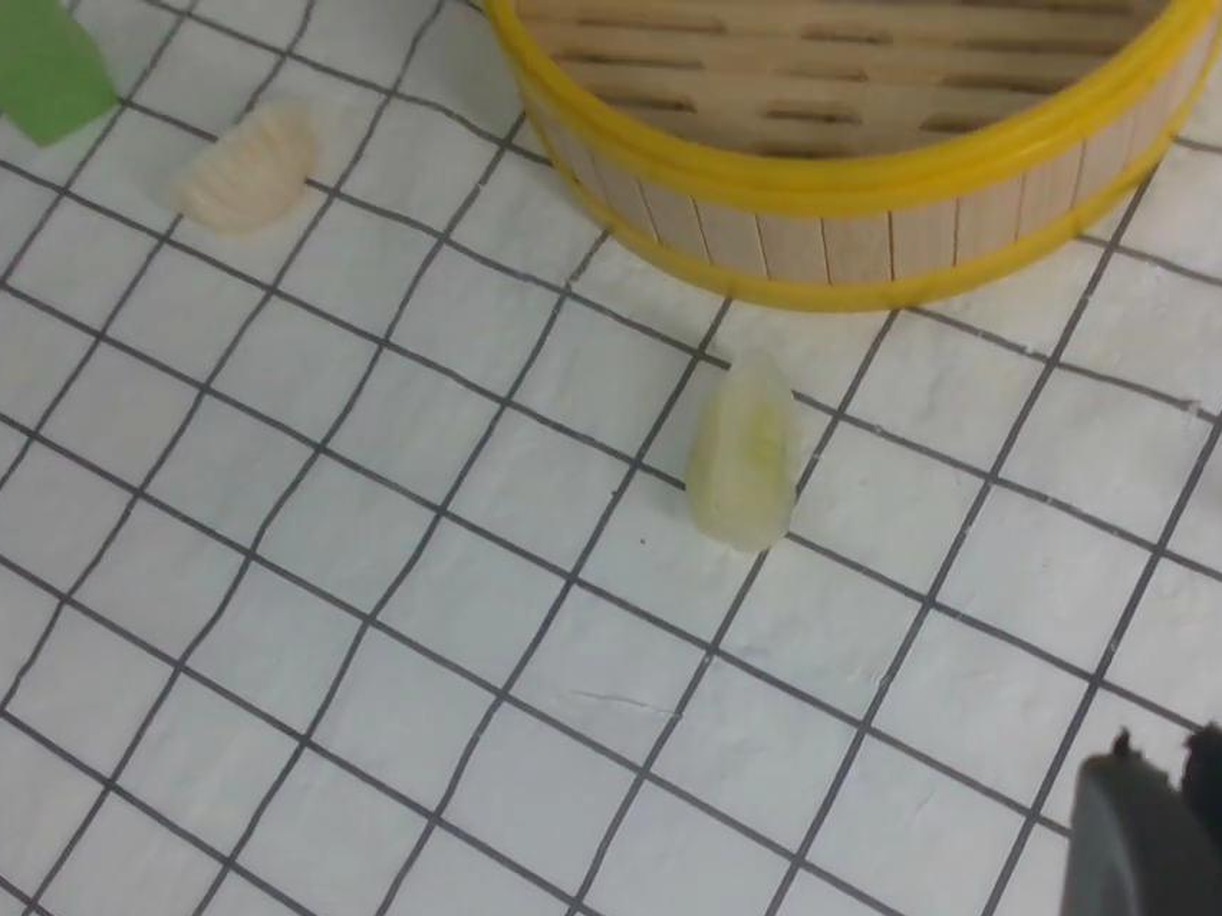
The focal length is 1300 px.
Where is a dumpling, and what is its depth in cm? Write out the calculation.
Location: (236, 188)
Endpoints: (197, 221), (311, 128)
Size in pixels = √((311 - 197)² + (221 - 128)²) = 147 px
Physical size ≈ 5.1 cm
Distance from the camera = focal length · physical size / size in pixels = 1300 · 5.1 / 147 = 45.1 cm
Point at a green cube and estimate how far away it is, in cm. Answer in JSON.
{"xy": [32, 52], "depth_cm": 44.3}
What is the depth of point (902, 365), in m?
0.39
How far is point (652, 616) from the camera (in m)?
0.38
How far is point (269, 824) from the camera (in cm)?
38.1
